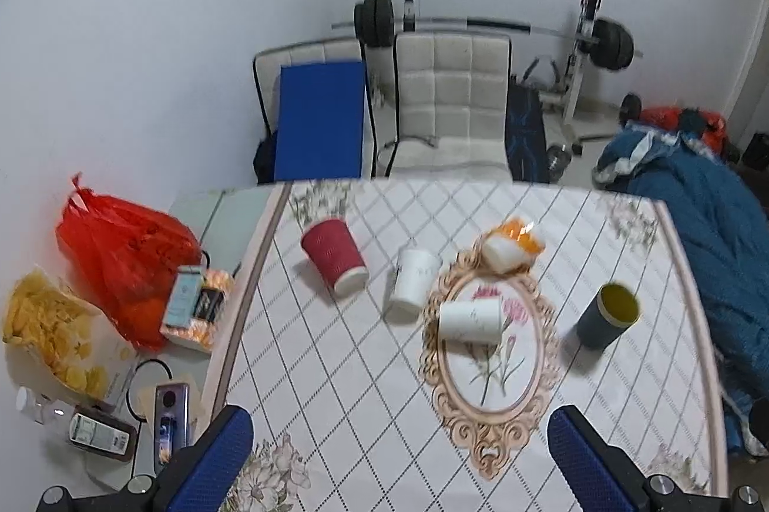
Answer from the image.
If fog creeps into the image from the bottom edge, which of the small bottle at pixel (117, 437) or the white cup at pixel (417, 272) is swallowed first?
The small bottle.
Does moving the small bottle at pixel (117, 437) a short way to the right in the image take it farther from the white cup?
No.
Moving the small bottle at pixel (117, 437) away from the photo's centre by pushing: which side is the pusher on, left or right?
Right.
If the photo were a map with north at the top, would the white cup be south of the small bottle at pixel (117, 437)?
No.
